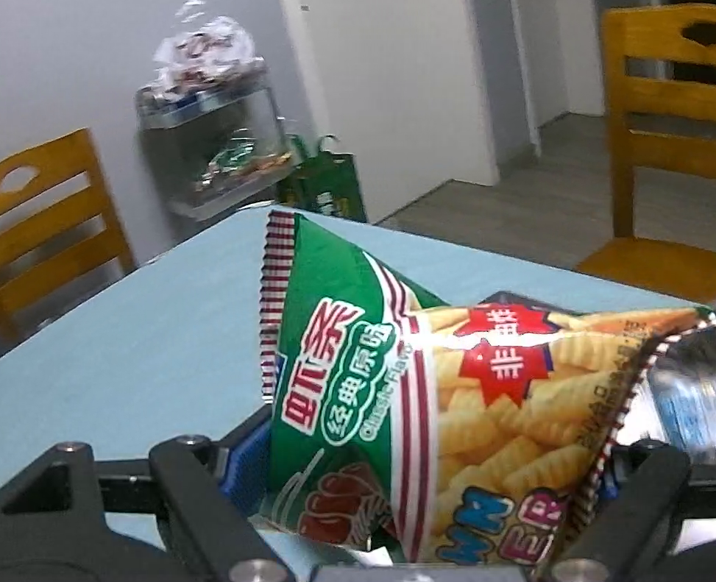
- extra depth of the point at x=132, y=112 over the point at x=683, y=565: 1.4 meters.
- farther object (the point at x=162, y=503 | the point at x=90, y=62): The point at x=90, y=62.
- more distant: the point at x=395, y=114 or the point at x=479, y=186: The point at x=479, y=186.
